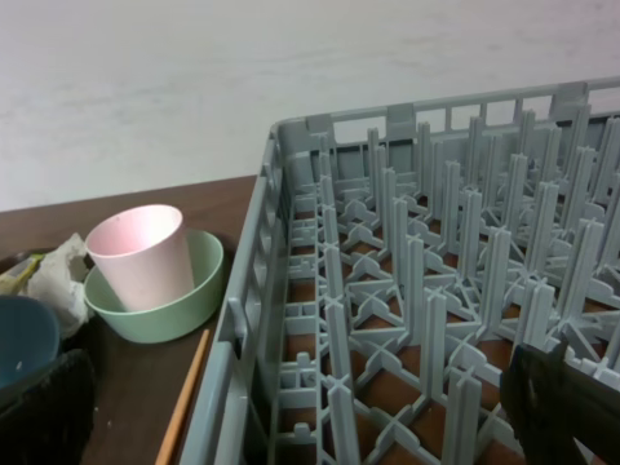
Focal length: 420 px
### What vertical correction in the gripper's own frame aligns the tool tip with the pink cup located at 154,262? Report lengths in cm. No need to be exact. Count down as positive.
8

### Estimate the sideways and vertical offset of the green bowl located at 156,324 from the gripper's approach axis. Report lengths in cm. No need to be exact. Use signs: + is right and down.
(-10, 12)

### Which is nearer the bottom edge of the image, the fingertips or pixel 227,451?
Pixel 227,451

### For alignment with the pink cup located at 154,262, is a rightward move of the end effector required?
No

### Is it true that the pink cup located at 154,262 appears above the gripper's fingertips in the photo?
Yes

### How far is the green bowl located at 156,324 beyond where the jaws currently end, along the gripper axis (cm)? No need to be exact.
19

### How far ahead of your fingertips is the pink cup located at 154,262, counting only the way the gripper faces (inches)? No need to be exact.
8

